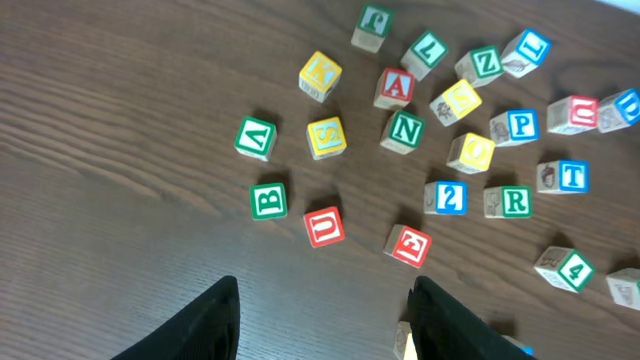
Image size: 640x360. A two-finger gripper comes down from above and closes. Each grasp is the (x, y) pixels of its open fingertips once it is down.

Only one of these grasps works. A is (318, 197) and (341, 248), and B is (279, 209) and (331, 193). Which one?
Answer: A

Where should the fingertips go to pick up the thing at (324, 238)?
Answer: [[296, 233], [348, 218]]

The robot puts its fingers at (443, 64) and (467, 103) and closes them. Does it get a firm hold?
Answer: No

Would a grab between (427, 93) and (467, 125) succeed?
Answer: Yes

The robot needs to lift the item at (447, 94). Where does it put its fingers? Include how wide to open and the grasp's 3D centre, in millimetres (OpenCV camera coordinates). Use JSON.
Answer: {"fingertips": [[432, 80], [470, 130]], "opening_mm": 64, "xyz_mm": [132, -77, 333]}

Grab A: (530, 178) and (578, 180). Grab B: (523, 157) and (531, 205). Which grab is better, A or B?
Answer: A

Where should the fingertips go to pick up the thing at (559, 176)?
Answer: [[547, 152], [561, 205]]

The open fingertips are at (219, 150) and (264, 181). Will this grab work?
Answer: No

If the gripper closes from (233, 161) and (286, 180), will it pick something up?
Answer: No

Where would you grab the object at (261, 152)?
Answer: [[231, 133], [284, 151]]

